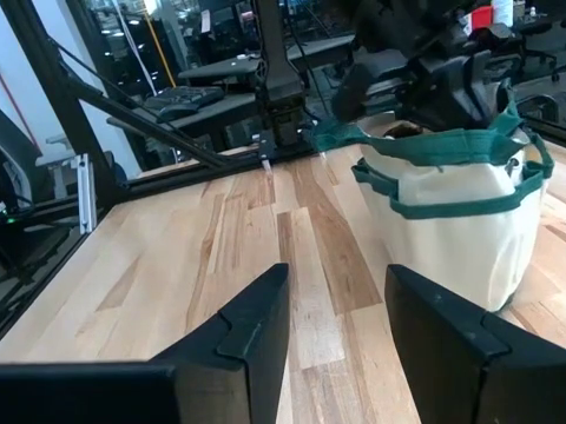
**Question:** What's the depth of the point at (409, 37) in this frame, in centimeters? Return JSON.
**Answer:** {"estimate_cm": 27}

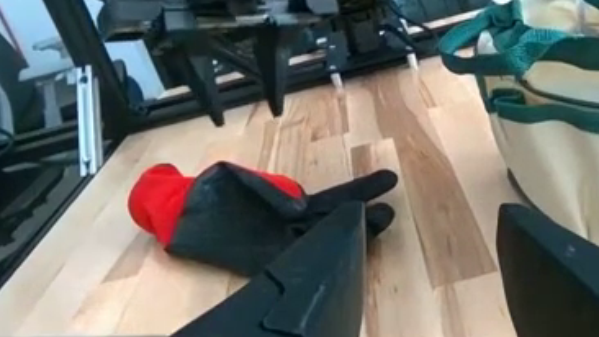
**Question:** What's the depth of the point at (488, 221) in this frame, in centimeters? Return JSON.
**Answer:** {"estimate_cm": 37}

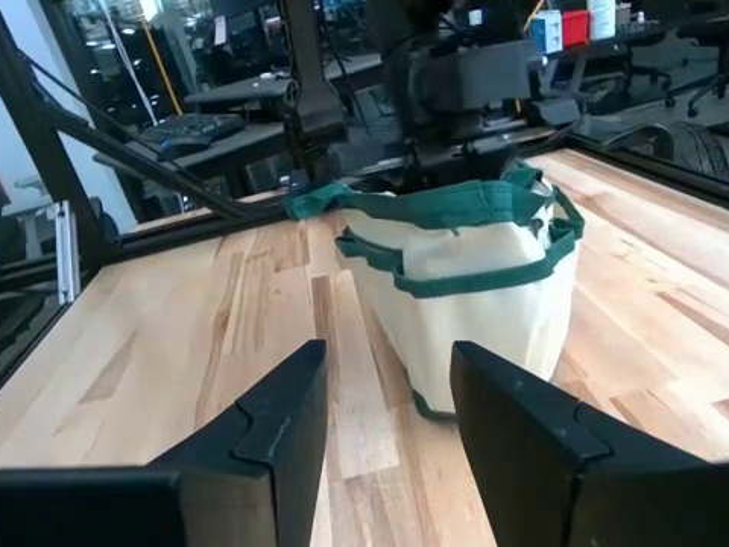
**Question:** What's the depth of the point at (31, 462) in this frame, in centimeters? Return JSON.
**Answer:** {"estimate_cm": 35}

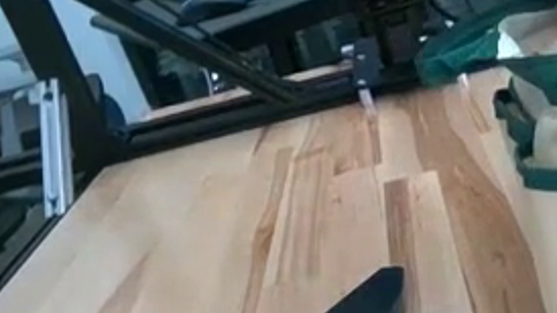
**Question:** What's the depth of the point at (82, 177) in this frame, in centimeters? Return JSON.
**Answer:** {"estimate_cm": 77}

